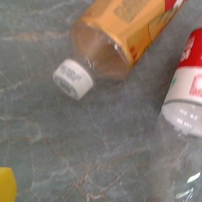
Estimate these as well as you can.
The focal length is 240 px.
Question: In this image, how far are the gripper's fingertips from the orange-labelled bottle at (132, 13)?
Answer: 14.2 cm

